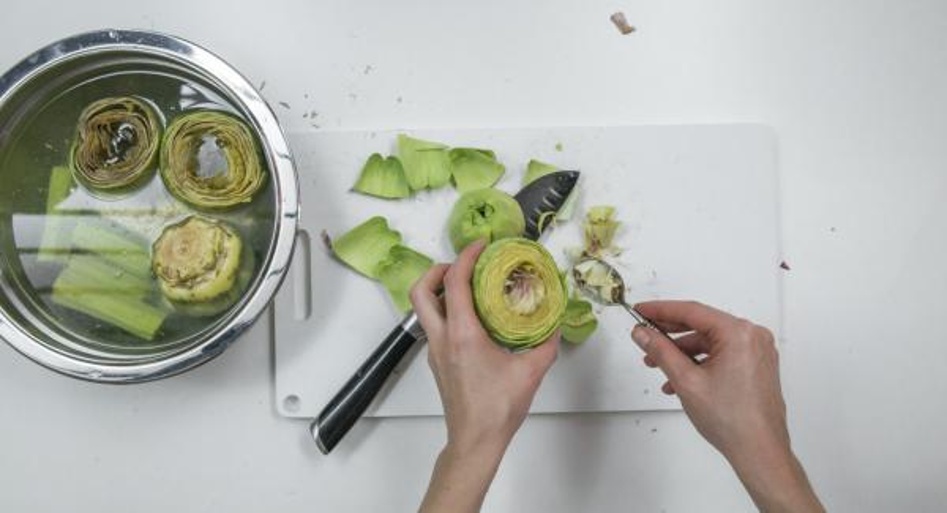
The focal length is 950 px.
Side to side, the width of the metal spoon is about 28 mm.
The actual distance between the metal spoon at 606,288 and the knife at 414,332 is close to 149 mm.
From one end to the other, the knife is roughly 275 mm.
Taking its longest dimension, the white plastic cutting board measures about 392 mm.
